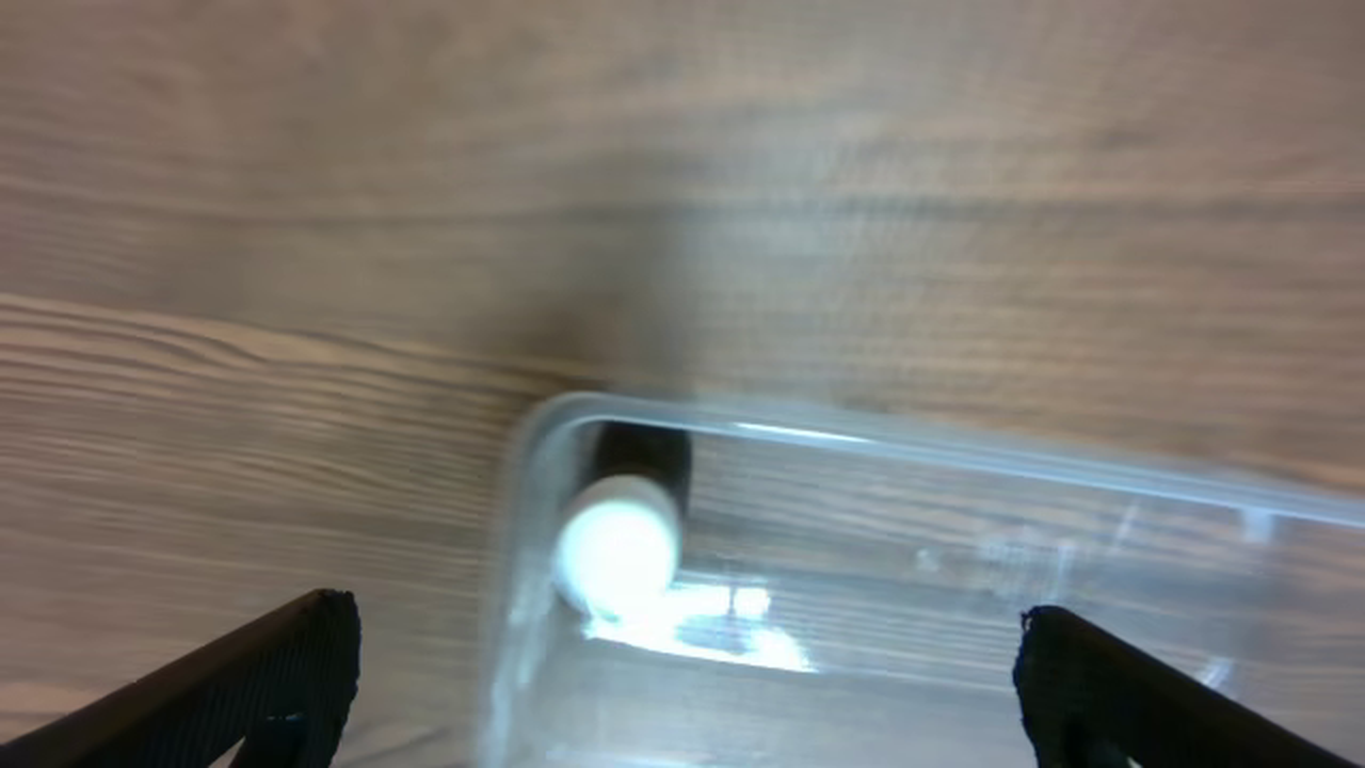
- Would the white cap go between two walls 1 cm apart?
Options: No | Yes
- No
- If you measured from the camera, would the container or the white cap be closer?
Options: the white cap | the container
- the white cap
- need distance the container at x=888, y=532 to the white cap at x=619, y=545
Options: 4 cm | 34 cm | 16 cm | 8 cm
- 16 cm
